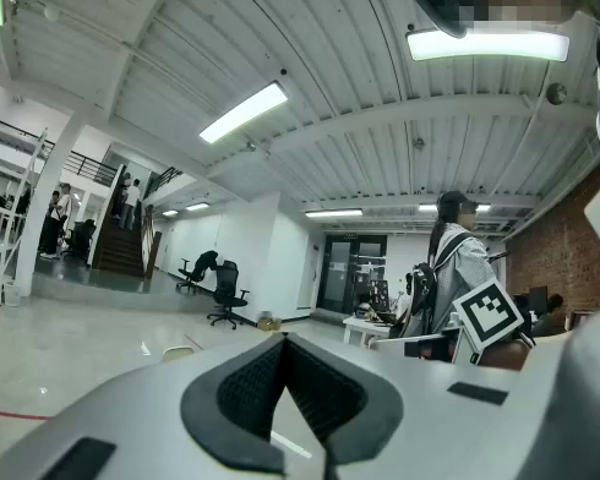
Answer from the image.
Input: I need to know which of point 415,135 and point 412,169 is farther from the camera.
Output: point 412,169
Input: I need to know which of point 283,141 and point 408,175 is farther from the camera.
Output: point 408,175
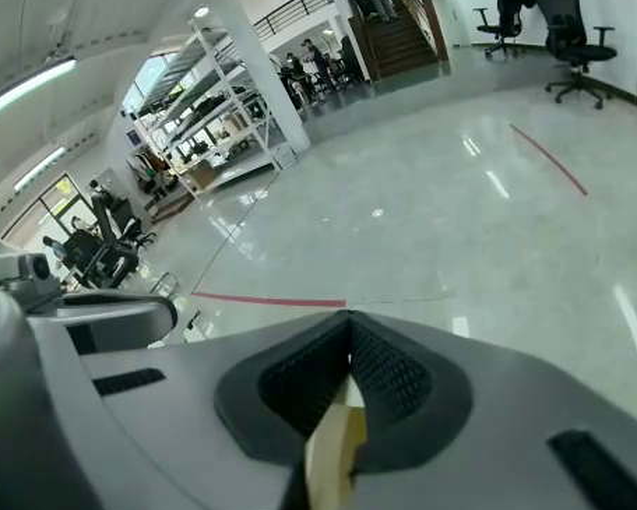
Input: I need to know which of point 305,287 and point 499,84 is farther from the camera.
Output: point 499,84
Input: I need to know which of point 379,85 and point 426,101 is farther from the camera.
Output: point 379,85
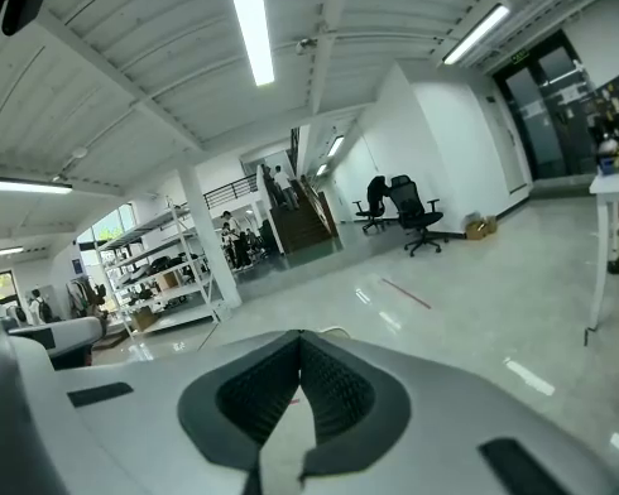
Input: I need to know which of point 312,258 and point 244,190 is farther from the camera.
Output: point 244,190
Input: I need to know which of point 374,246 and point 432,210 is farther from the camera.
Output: point 374,246
